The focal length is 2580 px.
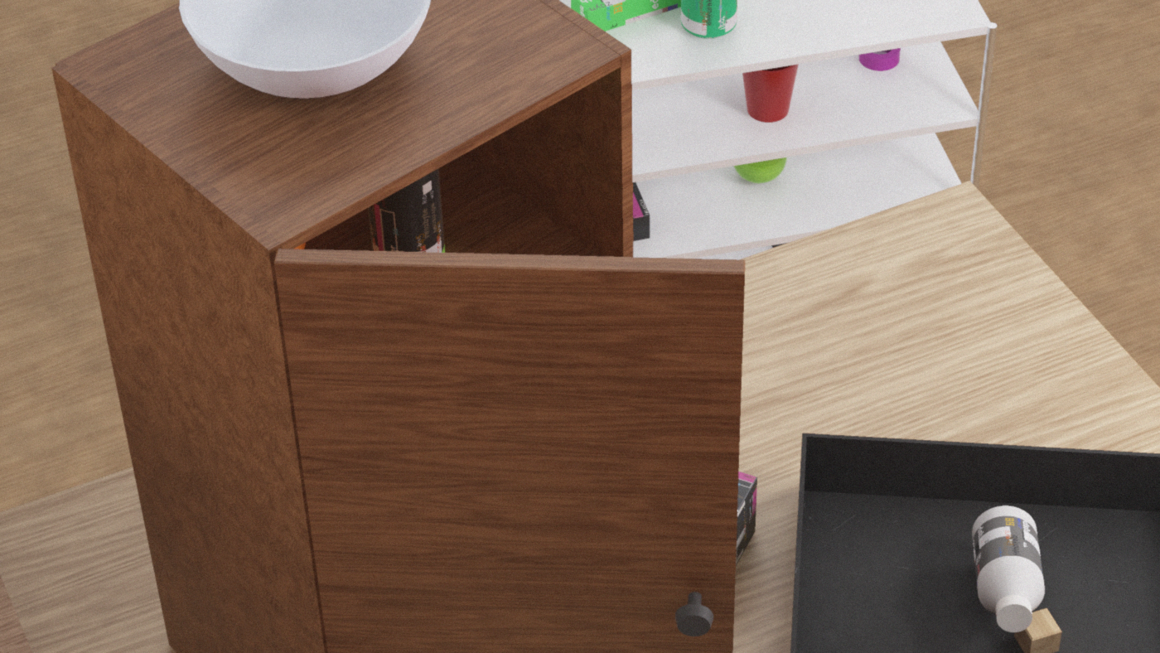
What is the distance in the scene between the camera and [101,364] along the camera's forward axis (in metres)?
3.702

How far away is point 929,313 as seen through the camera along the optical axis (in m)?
2.553

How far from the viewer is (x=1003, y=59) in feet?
13.693

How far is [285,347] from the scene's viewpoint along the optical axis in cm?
174.4

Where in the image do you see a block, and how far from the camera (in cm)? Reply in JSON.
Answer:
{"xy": [1040, 634], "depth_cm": 221.4}

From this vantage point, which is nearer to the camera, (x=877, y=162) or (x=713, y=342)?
(x=713, y=342)

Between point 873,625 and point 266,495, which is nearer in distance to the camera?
point 266,495

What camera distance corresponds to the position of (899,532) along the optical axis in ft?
7.678

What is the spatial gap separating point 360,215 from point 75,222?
199.7 centimetres

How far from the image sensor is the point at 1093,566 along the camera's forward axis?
7.565 ft

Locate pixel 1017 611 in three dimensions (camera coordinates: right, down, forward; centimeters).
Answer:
(37.0, 24.1, 218.0)

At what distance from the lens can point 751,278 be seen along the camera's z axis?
2596 mm

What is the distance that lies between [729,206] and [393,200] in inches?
54.96

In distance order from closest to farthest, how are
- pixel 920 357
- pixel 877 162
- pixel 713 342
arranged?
pixel 713 342 < pixel 920 357 < pixel 877 162

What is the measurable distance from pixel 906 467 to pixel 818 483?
8.3 cm

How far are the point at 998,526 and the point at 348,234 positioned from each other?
647 mm

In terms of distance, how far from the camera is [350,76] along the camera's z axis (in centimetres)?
174.4

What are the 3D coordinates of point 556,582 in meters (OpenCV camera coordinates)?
(-0.017, 0.186, 1.875)
